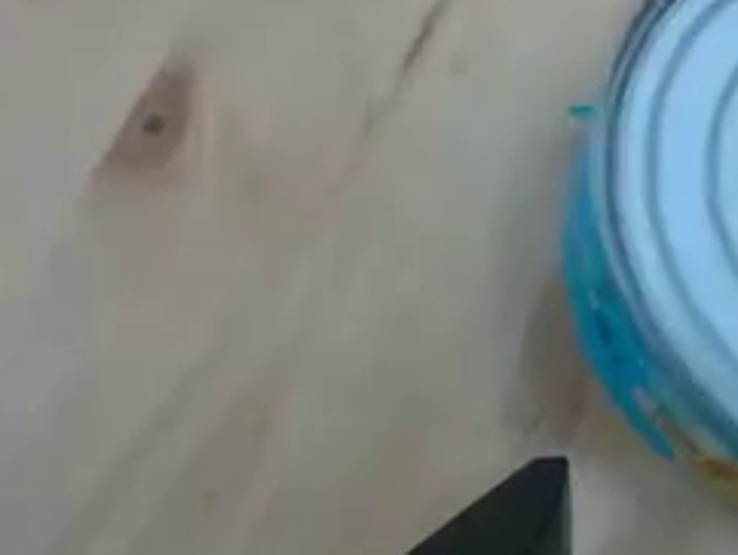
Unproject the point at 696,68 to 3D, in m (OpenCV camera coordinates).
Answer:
(0.040, -0.026, 0.119)

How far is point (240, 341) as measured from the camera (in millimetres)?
143

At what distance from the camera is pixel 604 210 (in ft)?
0.377

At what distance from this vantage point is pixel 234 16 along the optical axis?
157mm

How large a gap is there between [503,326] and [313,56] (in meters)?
0.049

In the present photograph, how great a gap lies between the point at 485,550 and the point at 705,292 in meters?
0.049

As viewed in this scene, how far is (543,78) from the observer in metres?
0.154

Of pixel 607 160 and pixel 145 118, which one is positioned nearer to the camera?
pixel 607 160

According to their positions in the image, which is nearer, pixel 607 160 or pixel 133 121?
pixel 607 160

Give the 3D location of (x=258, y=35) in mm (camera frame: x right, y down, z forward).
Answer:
(-15, -36, 156)

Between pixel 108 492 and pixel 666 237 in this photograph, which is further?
pixel 108 492

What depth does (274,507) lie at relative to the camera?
0.137 metres

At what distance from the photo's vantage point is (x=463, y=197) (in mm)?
149

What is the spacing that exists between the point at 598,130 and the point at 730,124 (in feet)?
0.056

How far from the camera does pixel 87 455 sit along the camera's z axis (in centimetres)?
13.9

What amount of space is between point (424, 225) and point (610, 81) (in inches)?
1.54

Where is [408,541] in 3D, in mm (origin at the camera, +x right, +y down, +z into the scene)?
(6, 36, 135)

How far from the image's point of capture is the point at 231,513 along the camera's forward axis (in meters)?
0.137

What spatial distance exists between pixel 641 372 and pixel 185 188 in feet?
0.232

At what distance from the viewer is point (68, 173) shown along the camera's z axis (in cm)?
15.0
